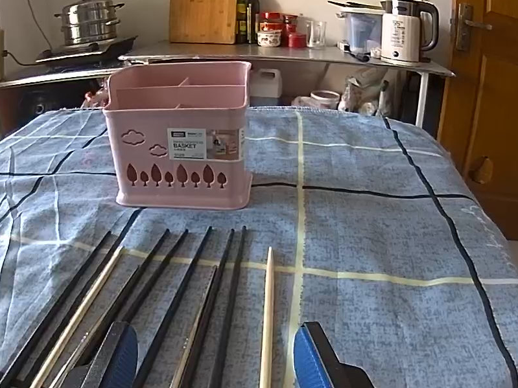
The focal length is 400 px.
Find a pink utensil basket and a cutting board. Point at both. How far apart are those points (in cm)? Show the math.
Pink utensil basket: pixel (174, 118), depth ≈ 37.6 cm
Cutting board: pixel (202, 0), depth ≈ 153.0 cm
Difference across the image ≈ 89.9 cm
Depth difference = 153.0 - 37.6 = 115.4 cm
Straight-line distance = √(difference across the image² + depth difference²) = √(89.9² + 115.4²) = 146.3 cm
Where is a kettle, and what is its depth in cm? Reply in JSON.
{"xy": [400, 27], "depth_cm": 109.7}
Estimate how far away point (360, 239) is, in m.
0.352
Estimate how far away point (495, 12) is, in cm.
102.1
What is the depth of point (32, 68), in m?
1.540
